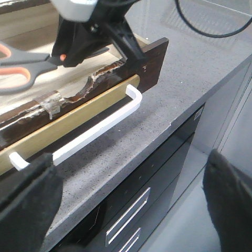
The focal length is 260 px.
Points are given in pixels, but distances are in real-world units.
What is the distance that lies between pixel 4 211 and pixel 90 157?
0.347 metres

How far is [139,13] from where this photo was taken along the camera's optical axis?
829mm

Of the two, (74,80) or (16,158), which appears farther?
(74,80)

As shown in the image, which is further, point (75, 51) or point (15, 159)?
point (75, 51)

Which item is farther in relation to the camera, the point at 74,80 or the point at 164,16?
the point at 164,16

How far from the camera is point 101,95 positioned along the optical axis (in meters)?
0.290

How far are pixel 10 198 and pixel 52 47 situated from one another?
374mm

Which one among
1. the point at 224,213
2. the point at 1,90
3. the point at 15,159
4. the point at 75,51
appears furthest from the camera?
the point at 75,51

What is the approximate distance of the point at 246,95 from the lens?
1065 millimetres

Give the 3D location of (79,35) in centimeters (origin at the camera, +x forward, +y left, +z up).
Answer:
(28.4, 5.2, 10.0)

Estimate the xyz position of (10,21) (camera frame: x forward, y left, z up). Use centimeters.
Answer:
(40.0, 17.8, 16.1)

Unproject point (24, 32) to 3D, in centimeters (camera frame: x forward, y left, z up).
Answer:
(42.8, 16.7, 15.4)

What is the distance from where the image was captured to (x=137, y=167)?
1.567 ft

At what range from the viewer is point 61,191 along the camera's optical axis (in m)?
0.108

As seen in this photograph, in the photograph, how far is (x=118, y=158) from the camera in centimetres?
42.4

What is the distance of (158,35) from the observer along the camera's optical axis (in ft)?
2.421

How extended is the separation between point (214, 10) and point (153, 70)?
0.683 meters

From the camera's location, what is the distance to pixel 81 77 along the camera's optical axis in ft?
1.201

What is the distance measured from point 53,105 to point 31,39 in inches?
9.06

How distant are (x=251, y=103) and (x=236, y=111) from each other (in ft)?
0.268

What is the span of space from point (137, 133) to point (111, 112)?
14.7 cm

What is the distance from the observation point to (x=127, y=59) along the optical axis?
27.1 centimetres

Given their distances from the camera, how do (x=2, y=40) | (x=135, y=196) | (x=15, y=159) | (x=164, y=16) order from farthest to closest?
(x=164, y=16) → (x=135, y=196) → (x=2, y=40) → (x=15, y=159)
